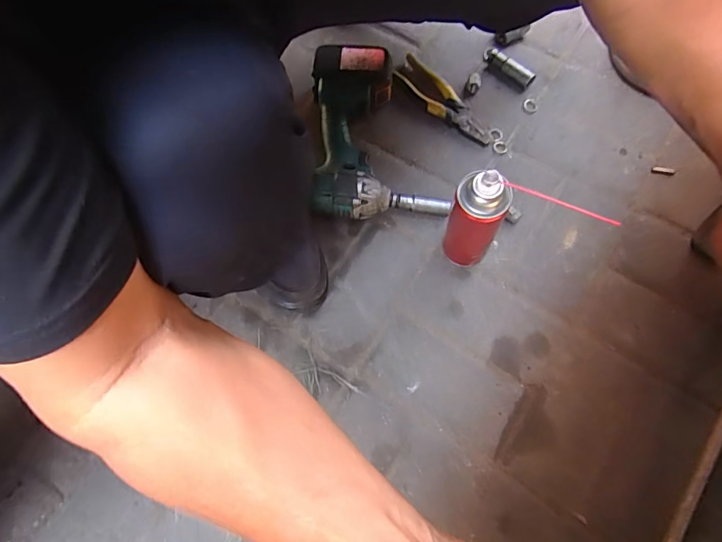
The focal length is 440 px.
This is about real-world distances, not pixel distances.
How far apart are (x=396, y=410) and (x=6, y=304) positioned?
0.436 meters

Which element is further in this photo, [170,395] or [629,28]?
[629,28]

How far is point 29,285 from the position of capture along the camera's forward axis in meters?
0.155

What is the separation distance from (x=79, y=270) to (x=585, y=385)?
541 mm

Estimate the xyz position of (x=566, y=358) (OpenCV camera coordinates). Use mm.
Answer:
(253, 108, 537)

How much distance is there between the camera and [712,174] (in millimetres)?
569

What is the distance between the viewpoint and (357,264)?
0.591 metres

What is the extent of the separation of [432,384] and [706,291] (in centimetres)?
35.3

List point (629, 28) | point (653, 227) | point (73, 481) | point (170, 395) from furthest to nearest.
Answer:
point (653, 227)
point (73, 481)
point (629, 28)
point (170, 395)

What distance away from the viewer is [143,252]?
195mm

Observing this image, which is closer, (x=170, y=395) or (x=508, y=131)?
(x=170, y=395)

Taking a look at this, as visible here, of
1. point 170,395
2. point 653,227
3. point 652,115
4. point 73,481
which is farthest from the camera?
point 652,115

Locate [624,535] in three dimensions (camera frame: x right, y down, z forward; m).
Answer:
(0.289, 0.289, 0.472)

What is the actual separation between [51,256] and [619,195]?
643 mm

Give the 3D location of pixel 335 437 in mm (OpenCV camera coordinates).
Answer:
(-16, 102, 263)

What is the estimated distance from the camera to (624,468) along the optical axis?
0.498m

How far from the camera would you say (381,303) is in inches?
22.59

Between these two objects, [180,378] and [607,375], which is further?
[607,375]

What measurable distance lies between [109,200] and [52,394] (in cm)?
9.6

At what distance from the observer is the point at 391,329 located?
561 millimetres

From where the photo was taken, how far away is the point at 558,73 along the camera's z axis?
27.09 inches

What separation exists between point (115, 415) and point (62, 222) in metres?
0.100

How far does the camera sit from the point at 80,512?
1.640ft
